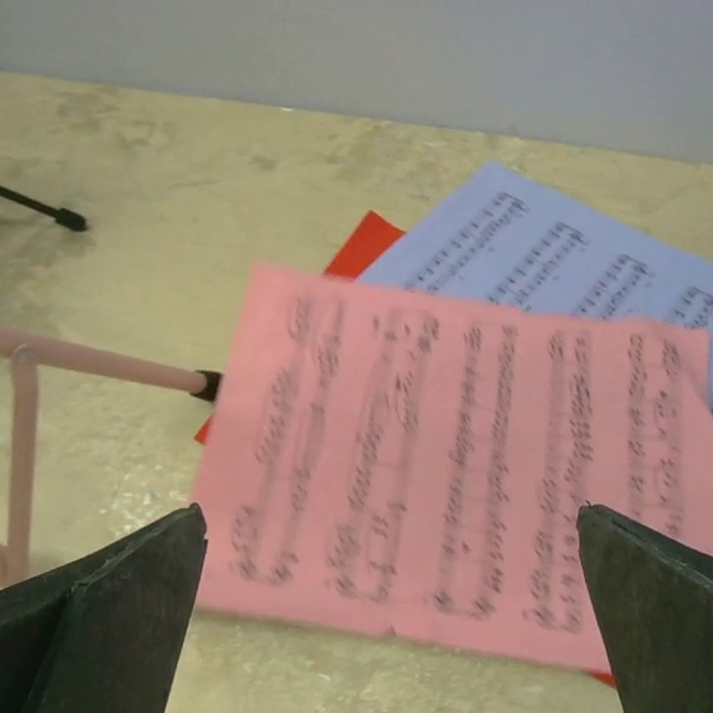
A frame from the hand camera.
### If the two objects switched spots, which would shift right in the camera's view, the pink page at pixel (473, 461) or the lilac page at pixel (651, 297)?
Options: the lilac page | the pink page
the pink page

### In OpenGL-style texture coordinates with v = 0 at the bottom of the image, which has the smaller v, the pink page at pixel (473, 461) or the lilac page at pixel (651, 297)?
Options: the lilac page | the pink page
the pink page

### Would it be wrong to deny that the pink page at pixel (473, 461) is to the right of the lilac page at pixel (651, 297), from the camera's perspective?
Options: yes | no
no

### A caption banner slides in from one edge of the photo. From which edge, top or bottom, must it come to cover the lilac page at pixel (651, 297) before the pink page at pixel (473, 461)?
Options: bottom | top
top

